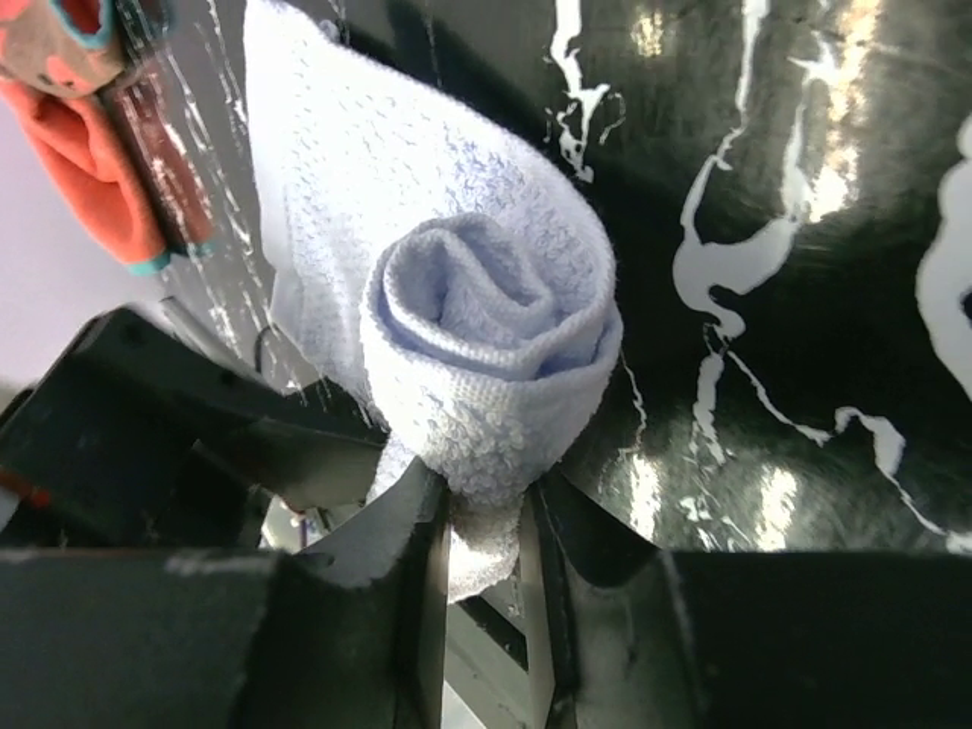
How far forward along the gripper's pointing direction does the towel located at (444,287) sit relative to the gripper's fingertips, in mm?
Answer: 6 mm.
